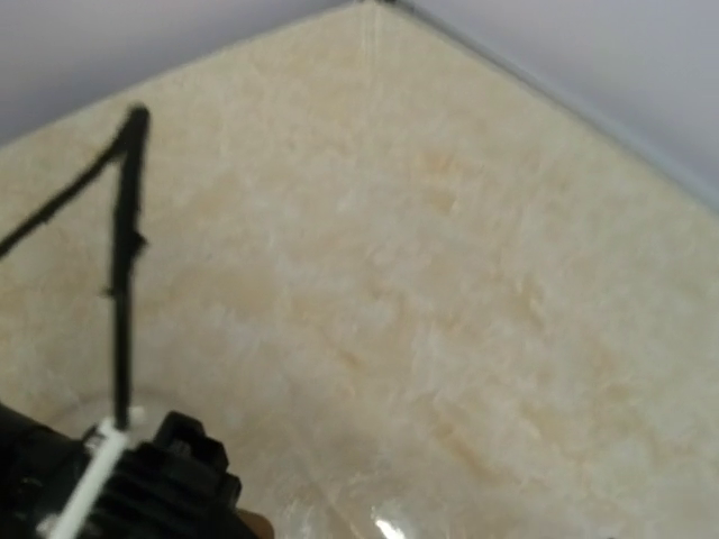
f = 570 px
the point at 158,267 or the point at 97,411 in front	the point at 97,411
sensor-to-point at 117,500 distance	12.1 cm
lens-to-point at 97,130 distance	53.8 cm
